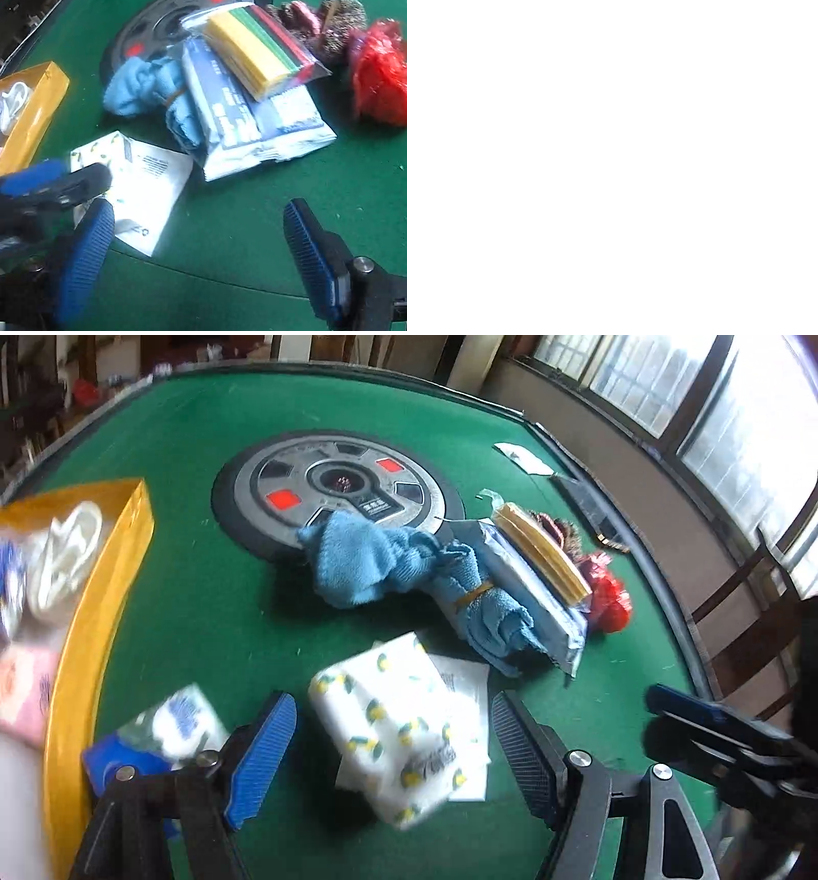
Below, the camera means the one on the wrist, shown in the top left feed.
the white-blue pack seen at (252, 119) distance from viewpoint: 17.4cm.
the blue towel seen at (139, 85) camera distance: 24.5cm.
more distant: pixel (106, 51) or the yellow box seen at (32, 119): Pixel (106, 51).
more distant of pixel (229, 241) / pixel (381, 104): Pixel (229, 241).
